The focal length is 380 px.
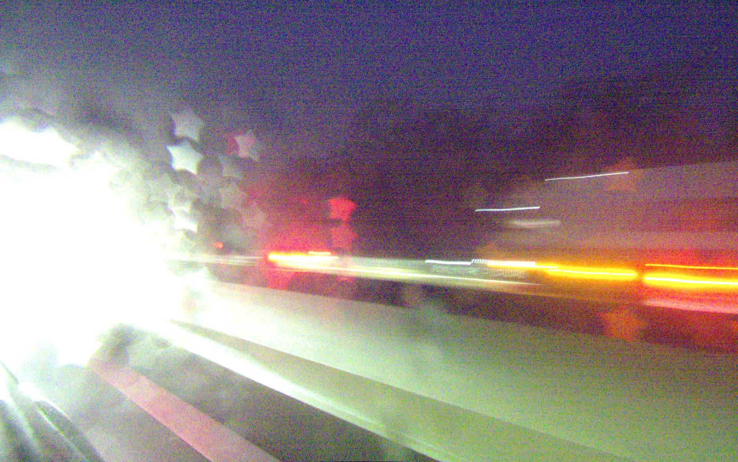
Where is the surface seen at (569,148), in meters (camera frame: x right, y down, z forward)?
(17.43, -6.67, 32.41)

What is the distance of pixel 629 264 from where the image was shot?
483 inches

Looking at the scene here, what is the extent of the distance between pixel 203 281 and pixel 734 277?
14290 millimetres

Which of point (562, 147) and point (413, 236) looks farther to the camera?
point (413, 236)

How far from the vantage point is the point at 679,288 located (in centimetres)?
1134

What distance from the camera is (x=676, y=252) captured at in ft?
37.5

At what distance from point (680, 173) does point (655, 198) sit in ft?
3.00

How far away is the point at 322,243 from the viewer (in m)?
50.1

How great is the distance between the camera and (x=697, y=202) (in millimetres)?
11197

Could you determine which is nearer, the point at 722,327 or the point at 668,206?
the point at 722,327

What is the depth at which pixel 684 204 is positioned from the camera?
11.4 m

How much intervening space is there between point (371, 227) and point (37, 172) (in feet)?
178

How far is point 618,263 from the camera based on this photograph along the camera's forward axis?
12424mm

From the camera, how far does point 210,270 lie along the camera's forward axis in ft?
31.3

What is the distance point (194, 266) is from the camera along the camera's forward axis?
10132 millimetres

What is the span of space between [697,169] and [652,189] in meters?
1.16

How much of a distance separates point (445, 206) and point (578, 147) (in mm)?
18569

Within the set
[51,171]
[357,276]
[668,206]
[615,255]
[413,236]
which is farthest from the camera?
[413,236]

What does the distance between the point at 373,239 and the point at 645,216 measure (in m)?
33.6

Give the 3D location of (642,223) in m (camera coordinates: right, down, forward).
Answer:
(8.96, -0.20, 12.30)

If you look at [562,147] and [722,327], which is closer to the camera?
[722,327]

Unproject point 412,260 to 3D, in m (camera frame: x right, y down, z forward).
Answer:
(4.81, 2.91, 37.55)

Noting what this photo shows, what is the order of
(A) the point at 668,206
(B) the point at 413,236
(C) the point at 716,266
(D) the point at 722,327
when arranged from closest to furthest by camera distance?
(D) the point at 722,327 → (C) the point at 716,266 → (A) the point at 668,206 → (B) the point at 413,236
